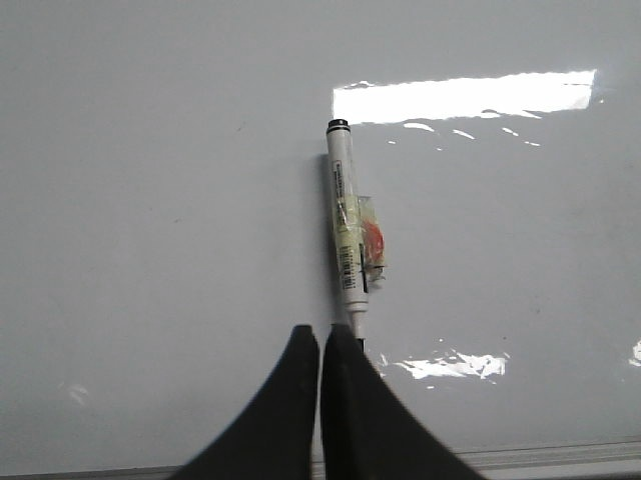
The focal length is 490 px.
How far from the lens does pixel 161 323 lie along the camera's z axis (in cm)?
28.0

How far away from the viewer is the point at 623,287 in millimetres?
297

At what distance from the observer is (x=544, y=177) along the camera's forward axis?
0.32m

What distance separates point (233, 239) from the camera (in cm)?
29.6

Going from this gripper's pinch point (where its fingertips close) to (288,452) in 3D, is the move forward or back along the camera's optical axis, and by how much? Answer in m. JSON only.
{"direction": "back", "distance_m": 0.050}

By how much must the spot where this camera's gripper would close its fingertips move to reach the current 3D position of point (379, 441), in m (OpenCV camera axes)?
(0.009, -0.002, -0.046)

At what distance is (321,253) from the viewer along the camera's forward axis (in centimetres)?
29.6

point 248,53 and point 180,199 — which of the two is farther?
point 248,53

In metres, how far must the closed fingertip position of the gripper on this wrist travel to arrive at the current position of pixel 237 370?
0.17

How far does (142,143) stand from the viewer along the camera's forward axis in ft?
1.03

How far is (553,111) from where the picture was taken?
0.33m

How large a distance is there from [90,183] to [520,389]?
0.28 meters

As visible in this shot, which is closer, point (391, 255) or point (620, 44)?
point (391, 255)

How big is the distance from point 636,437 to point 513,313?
90 mm

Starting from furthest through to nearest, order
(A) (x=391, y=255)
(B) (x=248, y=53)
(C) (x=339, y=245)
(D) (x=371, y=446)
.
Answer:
(B) (x=248, y=53), (A) (x=391, y=255), (C) (x=339, y=245), (D) (x=371, y=446)

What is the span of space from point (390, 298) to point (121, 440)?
0.16 m

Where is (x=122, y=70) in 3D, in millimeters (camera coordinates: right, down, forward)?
(-132, -99, 330)

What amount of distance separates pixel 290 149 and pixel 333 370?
0.24 m

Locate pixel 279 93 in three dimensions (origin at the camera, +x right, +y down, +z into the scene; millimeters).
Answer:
(-28, -84, 329)

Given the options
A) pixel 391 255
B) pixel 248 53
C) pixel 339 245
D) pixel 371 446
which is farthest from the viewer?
pixel 248 53

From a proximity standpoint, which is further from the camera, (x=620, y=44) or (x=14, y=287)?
(x=620, y=44)

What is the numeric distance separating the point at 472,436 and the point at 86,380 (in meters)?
0.21

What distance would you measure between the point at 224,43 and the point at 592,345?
29.9cm

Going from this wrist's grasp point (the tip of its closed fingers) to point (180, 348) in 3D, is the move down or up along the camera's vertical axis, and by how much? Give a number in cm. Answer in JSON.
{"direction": "down", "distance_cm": 3.8}

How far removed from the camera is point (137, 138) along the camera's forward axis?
1.034 ft

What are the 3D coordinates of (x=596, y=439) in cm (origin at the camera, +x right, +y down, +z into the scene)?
(14.9, 11.9, 27.0)

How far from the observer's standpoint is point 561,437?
0.27 m
